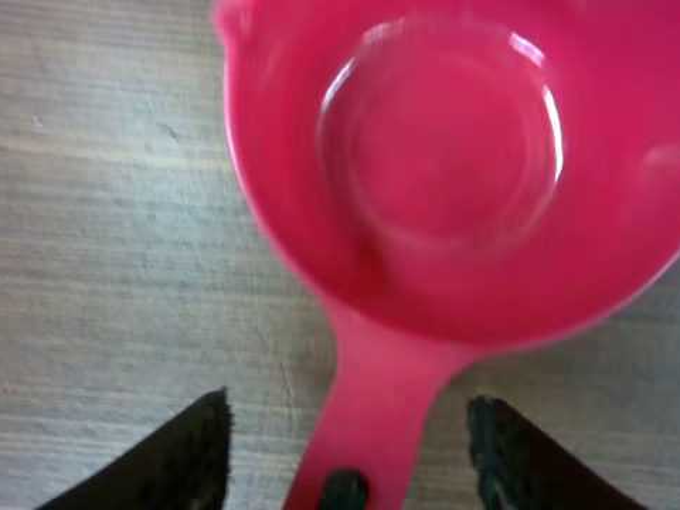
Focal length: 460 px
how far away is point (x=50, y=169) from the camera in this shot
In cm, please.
13.4 cm

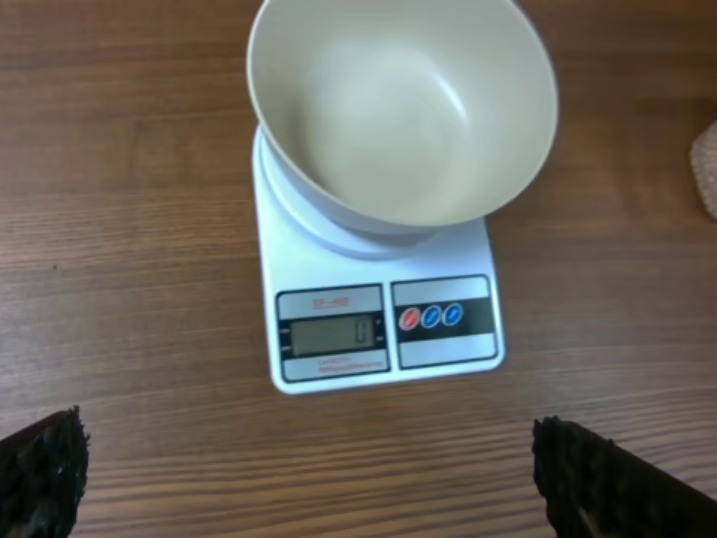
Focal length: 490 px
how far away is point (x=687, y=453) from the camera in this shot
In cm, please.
35.5 cm

